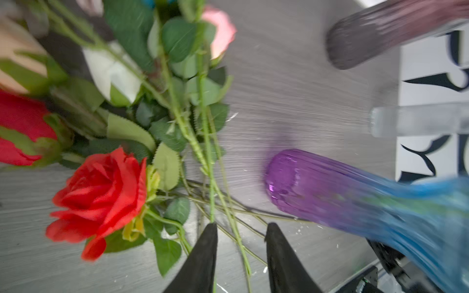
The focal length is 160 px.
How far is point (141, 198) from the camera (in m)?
0.14
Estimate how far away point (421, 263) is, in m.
0.16
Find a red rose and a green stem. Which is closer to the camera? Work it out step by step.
Red rose: at (101, 198), depth ≈ 11.4 cm
Green stem: at (244, 253), depth ≈ 27.8 cm
Compare the depths: 11.4 < 27.8
Closer to the camera: red rose
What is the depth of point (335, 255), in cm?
41.8
